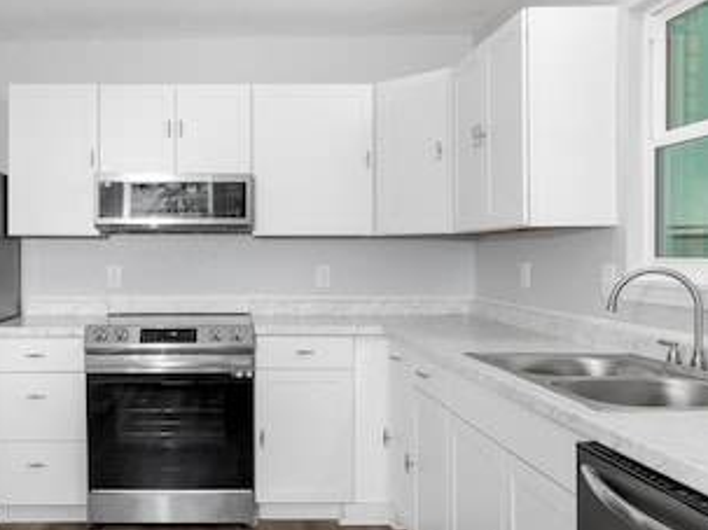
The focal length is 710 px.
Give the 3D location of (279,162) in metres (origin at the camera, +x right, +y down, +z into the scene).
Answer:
(-0.38, -0.51, 3.49)

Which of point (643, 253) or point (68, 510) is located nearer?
point (643, 253)

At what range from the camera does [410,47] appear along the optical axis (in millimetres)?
3993

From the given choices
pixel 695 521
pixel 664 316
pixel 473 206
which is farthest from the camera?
pixel 473 206

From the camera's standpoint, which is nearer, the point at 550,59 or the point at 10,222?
the point at 550,59

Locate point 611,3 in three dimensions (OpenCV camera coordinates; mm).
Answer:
(883, -934, 2681)

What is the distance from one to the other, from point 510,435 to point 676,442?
629mm

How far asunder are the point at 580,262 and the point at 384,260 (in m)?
1.26

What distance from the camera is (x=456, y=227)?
3206 millimetres

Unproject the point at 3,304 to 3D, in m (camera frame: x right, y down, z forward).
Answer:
(-1.75, 0.20, 3.29)

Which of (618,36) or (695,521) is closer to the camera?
(695,521)

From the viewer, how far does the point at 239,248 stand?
3798mm

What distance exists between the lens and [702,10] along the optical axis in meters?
2.42

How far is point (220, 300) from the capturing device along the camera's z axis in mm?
3784

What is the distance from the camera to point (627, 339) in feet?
8.47

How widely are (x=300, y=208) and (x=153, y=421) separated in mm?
1243

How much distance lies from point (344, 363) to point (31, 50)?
239 cm

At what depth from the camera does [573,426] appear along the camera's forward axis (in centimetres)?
165

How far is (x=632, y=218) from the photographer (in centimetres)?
263

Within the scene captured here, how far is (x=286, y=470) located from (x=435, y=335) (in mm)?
945

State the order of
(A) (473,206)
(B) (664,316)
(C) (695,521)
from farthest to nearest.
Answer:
(A) (473,206) > (B) (664,316) > (C) (695,521)

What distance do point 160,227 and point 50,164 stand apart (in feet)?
2.10

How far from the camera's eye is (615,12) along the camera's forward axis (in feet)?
8.48
